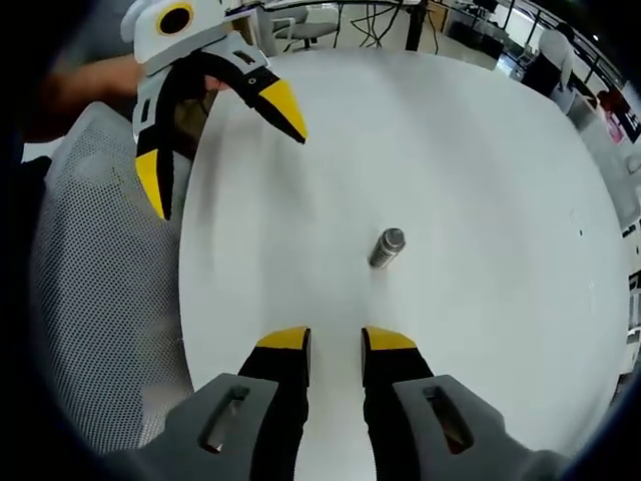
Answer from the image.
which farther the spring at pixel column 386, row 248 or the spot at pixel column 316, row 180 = spot at pixel column 316, row 180
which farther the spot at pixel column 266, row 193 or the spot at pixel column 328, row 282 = spot at pixel column 266, row 193
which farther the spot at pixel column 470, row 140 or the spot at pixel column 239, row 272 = spot at pixel column 470, row 140
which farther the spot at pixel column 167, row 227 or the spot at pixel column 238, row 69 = spot at pixel column 167, row 227
